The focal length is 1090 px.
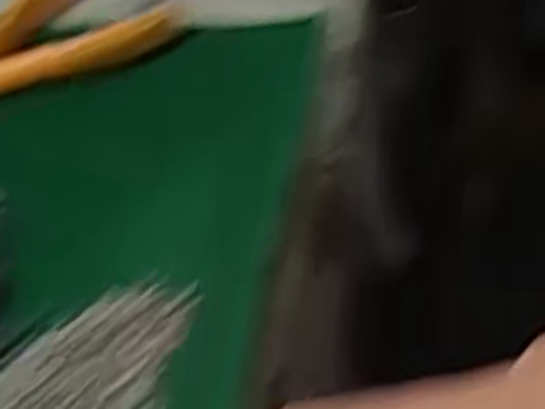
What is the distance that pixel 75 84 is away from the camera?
0.499 meters

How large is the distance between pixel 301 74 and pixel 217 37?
0.140 feet

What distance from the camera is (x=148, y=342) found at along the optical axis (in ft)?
1.210

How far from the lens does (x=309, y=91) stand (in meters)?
0.509

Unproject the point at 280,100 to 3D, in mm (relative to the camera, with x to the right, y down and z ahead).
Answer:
(4, -49, 514)

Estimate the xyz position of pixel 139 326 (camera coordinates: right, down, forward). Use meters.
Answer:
(-0.044, 0.040, 0.372)

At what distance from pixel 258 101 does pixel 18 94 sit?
0.356 ft

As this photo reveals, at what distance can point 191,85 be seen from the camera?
515mm

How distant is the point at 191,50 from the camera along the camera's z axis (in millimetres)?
508

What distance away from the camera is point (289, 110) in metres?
0.516

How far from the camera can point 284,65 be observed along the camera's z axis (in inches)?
20.05

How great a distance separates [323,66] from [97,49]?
10.2 centimetres

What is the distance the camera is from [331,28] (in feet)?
1.651

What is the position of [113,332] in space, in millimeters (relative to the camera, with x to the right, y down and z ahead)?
(-52, 42, 369)

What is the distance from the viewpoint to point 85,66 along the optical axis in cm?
49.8

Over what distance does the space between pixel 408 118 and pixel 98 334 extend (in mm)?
806
